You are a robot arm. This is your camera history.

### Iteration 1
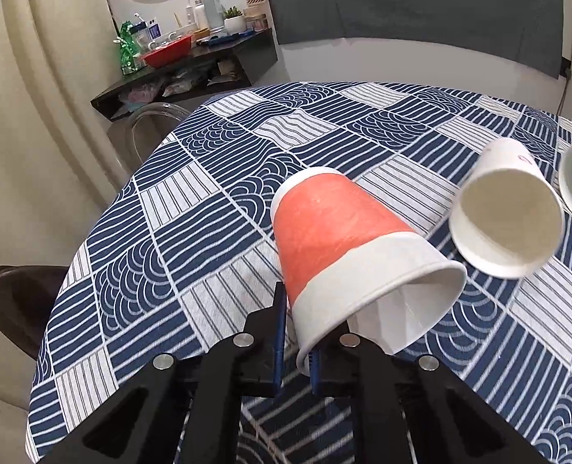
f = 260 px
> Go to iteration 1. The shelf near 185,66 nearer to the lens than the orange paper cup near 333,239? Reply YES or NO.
NO
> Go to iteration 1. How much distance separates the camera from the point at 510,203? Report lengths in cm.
10.4 cm

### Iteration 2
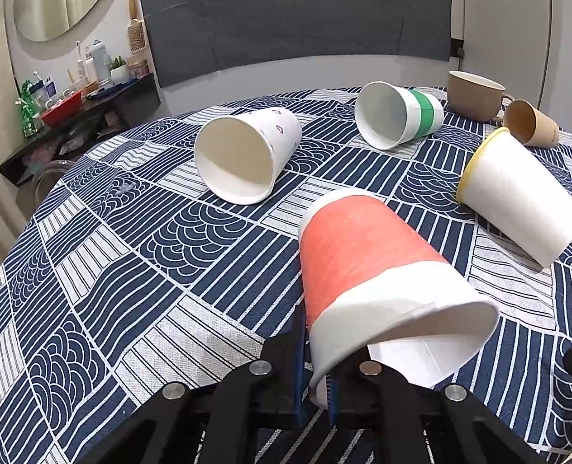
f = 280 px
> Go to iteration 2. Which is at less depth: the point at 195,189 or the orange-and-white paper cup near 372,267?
the orange-and-white paper cup near 372,267

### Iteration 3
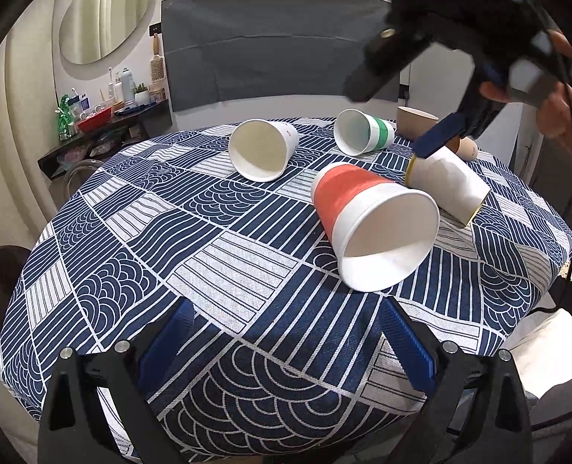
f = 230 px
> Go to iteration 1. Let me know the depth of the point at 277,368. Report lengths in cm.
7.1 cm
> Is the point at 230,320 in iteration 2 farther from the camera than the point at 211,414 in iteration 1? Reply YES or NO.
YES

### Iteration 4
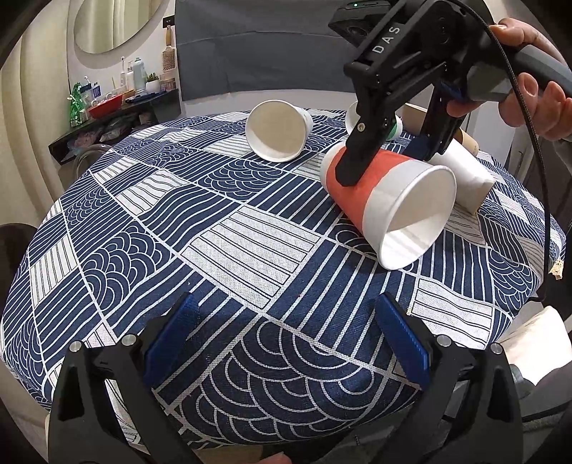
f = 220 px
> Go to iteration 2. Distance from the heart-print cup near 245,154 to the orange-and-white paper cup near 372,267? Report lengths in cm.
16.3 cm
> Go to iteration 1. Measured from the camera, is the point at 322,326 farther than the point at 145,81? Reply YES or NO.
NO
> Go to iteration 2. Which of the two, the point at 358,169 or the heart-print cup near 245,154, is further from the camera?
the point at 358,169
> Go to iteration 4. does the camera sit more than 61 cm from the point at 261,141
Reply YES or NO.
NO
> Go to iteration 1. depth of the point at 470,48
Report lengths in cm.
54.5 cm
